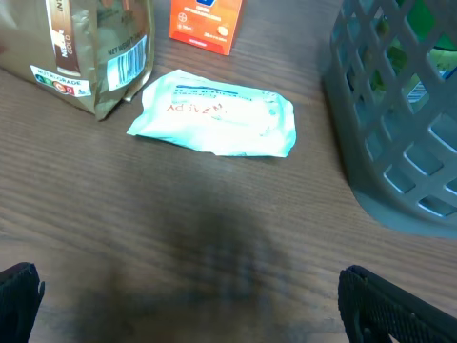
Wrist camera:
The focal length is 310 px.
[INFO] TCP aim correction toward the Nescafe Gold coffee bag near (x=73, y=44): 7.4 centimeters to the left, 5.9 centimeters up
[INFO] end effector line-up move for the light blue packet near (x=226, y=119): 2.8 centimeters to the right, 0.5 centimeters up
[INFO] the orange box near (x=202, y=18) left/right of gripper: Right
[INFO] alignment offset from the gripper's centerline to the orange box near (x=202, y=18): 1.3 centimeters to the right, 7.5 centimeters up
